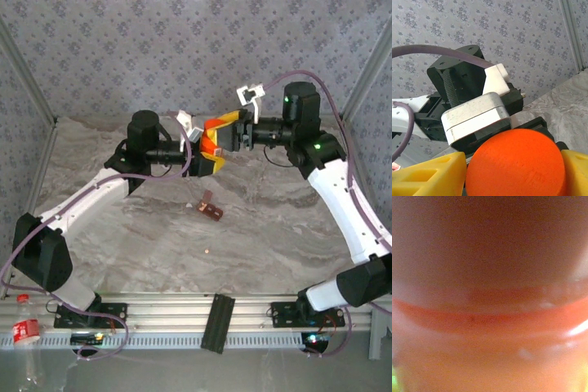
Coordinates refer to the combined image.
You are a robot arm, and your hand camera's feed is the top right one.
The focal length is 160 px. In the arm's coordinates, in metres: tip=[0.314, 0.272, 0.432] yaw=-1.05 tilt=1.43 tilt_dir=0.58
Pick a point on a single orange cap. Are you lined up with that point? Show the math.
Single orange cap: pixel (516, 163)
Going straight down, the gripper lands at: (512, 158)
Error right in the image ≈ 0.008 m
Error up in the image ≈ -0.013 m
Image right, in the arm's axes = (cos(yaw), sin(yaw)) = (cos(-1.05), sin(-1.05)) = (0.498, -0.867)
Image up, in the arm's axes = (-sin(yaw), cos(yaw)) = (0.867, 0.498)
Move = error right * image right + error up * image up = 0.008 * (0.498, -0.867) + (-0.013) * (0.867, 0.498) = (-0.007, -0.013) m
New position = tip + move = (0.314, 0.272) + (-0.007, -0.013) = (0.307, 0.259) m
Length of the move = sqrt((-0.007)^2 + (-0.013)^2) = 0.015 m
Lined up (within 0.02 m)? 0.015 < 0.02, so yes
